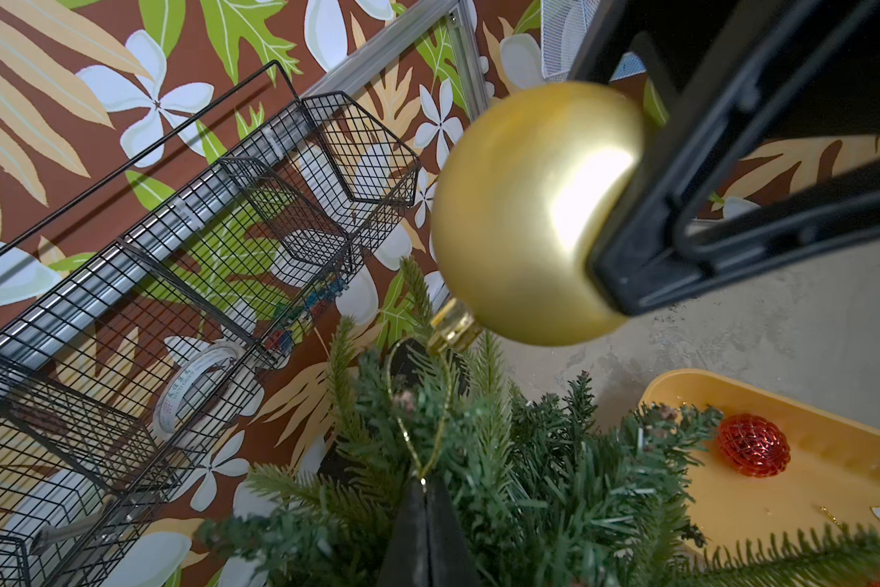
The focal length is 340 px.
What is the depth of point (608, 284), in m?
0.061
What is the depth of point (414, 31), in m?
0.503
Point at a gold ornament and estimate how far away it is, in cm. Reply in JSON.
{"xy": [541, 164], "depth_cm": 6.1}
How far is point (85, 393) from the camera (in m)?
0.318
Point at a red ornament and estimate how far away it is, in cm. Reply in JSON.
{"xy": [752, 443], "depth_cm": 32.8}
